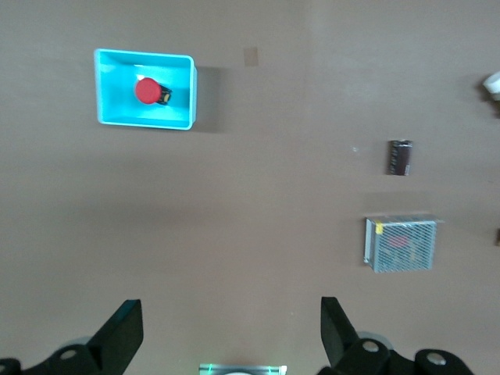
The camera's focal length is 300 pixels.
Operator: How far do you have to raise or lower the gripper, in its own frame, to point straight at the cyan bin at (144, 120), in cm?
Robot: Up by 15.0 cm
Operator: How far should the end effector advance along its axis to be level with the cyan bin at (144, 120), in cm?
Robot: 36.0 cm
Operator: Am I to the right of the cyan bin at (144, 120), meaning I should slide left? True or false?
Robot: True
